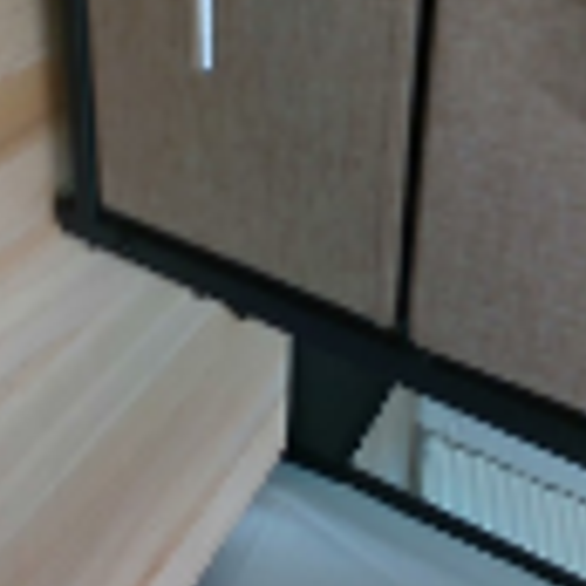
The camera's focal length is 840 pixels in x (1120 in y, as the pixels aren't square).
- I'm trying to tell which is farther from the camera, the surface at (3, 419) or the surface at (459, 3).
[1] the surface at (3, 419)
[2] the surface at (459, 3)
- 1
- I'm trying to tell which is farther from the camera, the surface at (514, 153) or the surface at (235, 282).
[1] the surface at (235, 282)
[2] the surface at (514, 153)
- 1
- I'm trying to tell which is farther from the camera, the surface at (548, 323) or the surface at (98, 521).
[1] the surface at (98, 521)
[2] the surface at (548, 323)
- 1
